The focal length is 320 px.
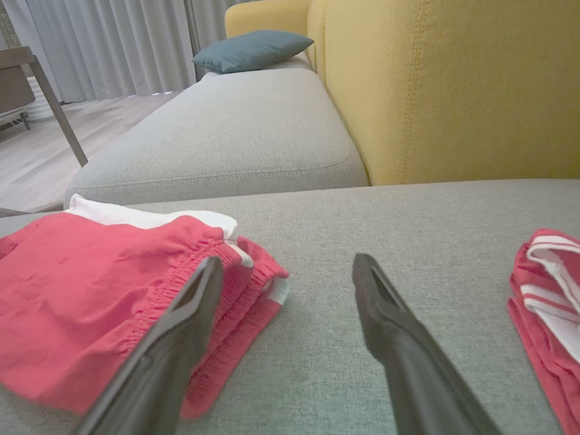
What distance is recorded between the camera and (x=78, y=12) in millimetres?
3158

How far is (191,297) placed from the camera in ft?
0.281

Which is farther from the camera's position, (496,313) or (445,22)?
(445,22)

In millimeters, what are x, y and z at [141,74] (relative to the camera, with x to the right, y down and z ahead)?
(-1569, -1508, 3449)

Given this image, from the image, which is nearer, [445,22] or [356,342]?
[356,342]

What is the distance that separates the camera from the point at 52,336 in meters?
0.159

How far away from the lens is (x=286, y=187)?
541mm

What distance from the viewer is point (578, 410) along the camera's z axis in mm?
133

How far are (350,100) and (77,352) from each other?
725mm

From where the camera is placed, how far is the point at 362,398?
0.152 metres

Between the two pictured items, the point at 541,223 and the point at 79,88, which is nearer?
the point at 541,223

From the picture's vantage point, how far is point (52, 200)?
1.353 m

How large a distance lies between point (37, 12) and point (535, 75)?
431.4cm

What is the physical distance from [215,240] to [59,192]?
5.248ft

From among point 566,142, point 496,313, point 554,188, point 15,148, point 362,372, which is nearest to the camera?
point 362,372

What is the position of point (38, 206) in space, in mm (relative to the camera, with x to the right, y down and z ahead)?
(-1046, -46, 1304)

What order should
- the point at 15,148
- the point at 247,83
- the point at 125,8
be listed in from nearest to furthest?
the point at 247,83, the point at 15,148, the point at 125,8

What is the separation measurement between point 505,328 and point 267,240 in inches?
6.91

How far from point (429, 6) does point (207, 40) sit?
135.57 inches

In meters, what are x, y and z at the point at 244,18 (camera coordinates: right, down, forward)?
(-0.339, -1.484, 2.479)

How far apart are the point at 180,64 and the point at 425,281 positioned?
3.793 meters

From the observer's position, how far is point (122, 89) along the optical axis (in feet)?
11.517

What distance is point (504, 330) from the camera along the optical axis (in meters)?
0.180
